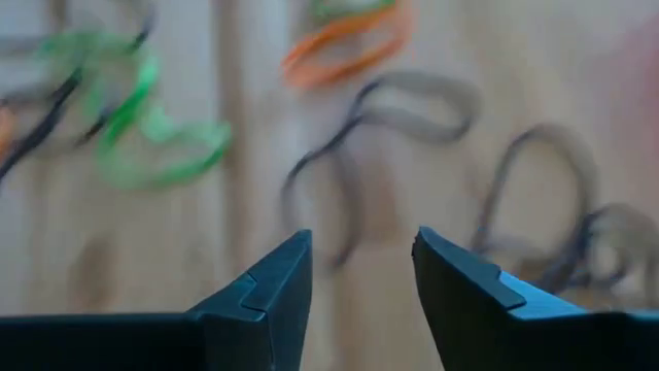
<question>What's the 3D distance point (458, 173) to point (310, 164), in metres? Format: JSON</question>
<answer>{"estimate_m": 0.075}</answer>
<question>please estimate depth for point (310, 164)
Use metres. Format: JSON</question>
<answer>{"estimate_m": 0.171}</answer>
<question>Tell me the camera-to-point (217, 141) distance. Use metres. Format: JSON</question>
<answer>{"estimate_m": 0.175}</answer>
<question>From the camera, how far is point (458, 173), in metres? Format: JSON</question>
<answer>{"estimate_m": 0.168}</answer>
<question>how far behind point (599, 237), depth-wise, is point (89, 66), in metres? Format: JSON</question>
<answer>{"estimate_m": 0.032}</answer>
